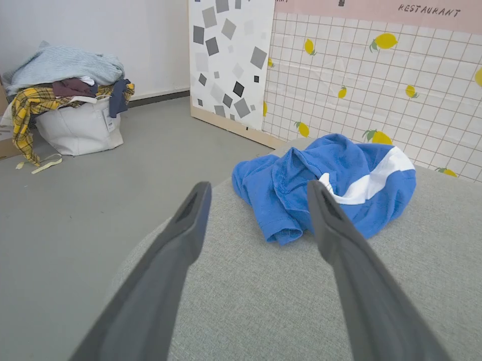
Set the gripper width for the white laundry bag: how wide is it? It's about 8.7 inches across.
Using depth, how far is the white laundry bag from the garment? approx 43.1 inches
Estimate how far from the lens the garment is. The camera is 12.6 inches from the garment.
